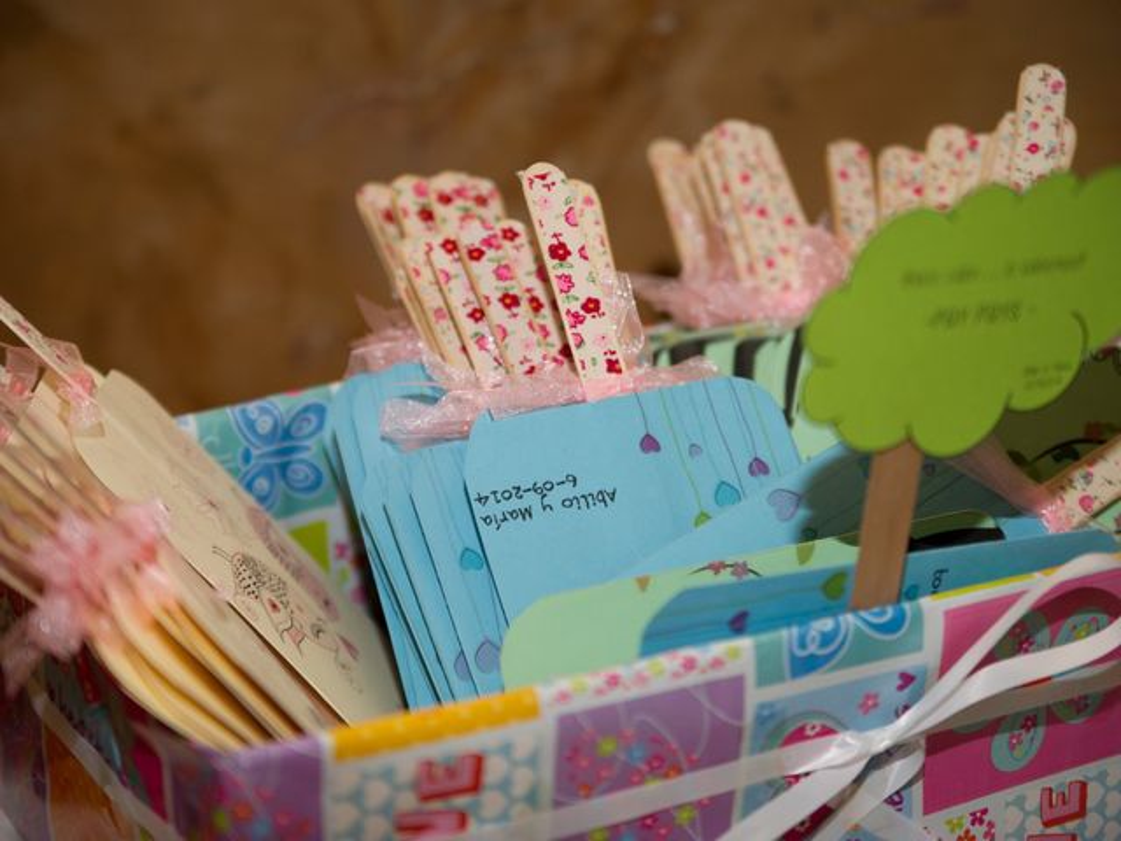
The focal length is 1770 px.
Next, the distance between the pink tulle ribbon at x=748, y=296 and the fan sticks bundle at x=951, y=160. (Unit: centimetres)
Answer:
9.1 centimetres
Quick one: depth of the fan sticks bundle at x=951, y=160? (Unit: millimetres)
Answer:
660 millimetres
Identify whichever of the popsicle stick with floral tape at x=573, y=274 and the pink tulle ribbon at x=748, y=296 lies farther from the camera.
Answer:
the pink tulle ribbon
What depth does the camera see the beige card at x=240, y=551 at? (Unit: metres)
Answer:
0.526 metres
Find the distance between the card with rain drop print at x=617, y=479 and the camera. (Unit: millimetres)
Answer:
535 millimetres
